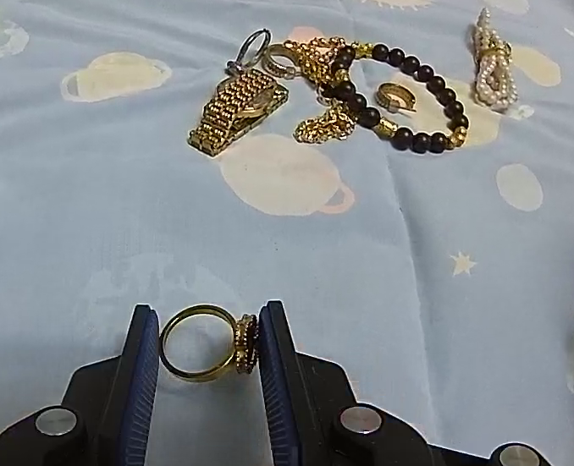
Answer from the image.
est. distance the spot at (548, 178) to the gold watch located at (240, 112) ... 139 millimetres
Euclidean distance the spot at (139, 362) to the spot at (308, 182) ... 107 millimetres
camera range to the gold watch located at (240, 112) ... 195 millimetres
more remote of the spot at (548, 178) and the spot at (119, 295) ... the spot at (548, 178)
